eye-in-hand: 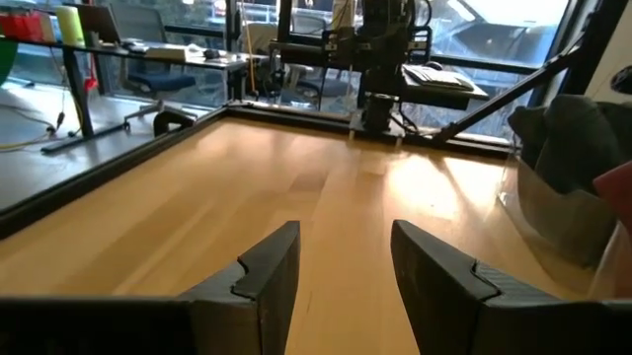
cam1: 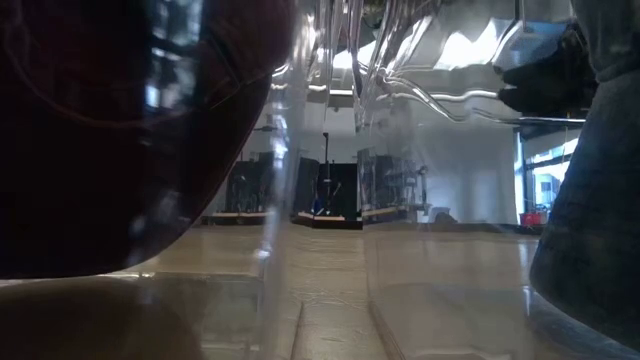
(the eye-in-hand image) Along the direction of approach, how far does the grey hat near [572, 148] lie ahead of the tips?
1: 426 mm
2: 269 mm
2
